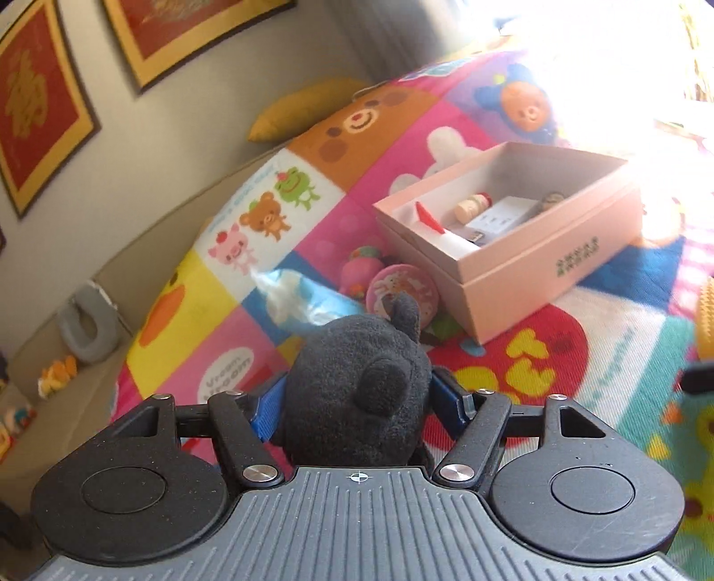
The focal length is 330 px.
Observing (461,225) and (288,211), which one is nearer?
(461,225)

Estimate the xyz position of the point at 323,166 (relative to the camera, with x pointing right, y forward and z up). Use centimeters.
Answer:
(-4.3, 41.1, 16.8)

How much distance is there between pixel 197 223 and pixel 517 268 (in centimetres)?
100.8

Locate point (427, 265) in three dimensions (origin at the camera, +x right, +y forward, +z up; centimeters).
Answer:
(5.2, 24.4, 2.2)

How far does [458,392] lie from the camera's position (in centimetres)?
10.9

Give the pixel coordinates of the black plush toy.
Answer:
(357, 385)

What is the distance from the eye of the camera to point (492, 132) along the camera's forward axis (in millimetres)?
383

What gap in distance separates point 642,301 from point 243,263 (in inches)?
16.33

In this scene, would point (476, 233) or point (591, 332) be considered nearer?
point (591, 332)

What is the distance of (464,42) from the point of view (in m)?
0.54

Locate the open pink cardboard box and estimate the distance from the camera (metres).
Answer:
(535, 273), 0.197 metres

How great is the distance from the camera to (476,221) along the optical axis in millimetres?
324

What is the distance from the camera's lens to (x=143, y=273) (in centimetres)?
98.9

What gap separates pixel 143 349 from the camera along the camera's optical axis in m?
0.39

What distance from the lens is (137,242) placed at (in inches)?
37.64

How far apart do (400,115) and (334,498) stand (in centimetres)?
44.6

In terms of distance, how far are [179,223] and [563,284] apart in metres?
1.07

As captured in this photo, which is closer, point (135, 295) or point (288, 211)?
point (288, 211)

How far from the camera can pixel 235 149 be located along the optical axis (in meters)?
1.07
